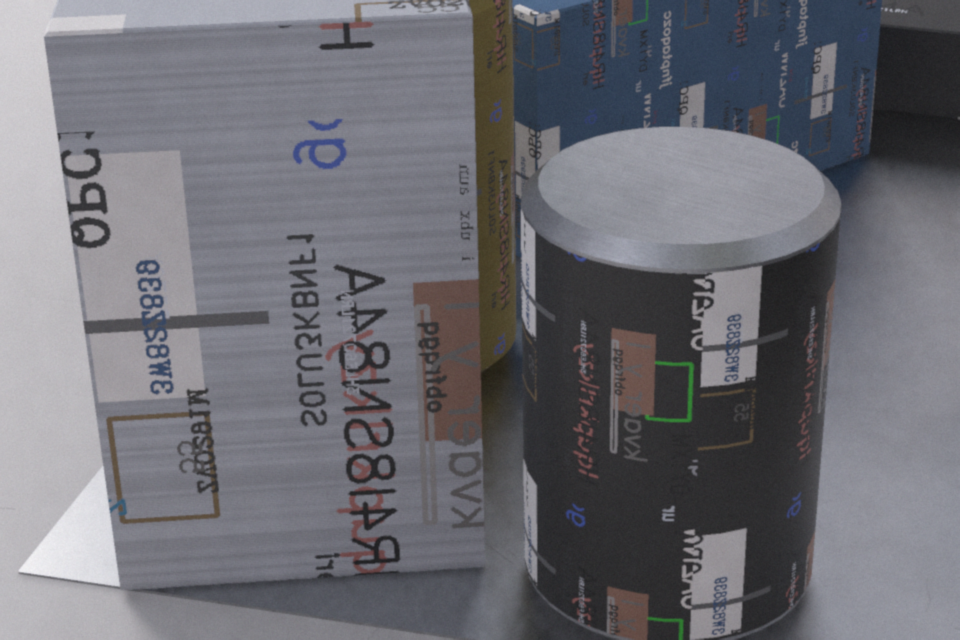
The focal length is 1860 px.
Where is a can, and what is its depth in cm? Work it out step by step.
Pixel: (675, 379)
Opposite edges: (523, 383), (826, 383)
Apparent size = 826 - 523 = 303 px
True size ≈ 7.1 cm
Distance = focal length * true size / apparent size = 1860 * 7.1 / 303 = 43.6 cm
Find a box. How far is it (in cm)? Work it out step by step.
Pixel: (277, 281)
Opposite edges: (80, 295), (478, 286)
Apparent size = sqrt((478 - 80)^2 + (295 - 286)^2) = 398 px
True size ≈ 9.4 cm
Distance = focal length * true size / apparent size = 1860 * 9.4 / 398 = 43.9 cm
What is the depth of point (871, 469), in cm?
52.2
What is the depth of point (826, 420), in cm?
54.5
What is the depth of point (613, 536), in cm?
43.7
